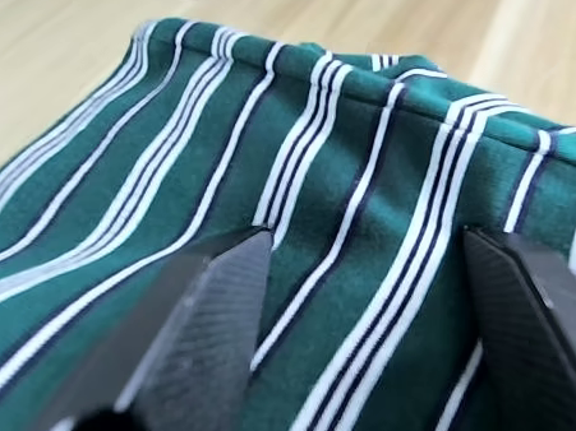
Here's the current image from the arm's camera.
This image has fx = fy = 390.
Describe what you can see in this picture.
A green fabric item with white and dark navy stripes fills most of the view, lying on a light wood-look surface. Two dark gripper fingers reach in from the bottom and right, close to the fabric.
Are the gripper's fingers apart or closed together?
The gripper's fingers are apart.
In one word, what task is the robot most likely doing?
Folding
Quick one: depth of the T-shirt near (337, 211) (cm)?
The T-shirt near (337, 211) sits about 10 centimetres away.
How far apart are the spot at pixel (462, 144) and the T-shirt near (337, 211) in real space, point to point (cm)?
It's about 4 centimetres.
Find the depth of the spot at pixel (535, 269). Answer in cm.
Approximately 6 centimetres.
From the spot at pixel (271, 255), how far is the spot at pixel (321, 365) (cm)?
That's roughly 3 centimetres.
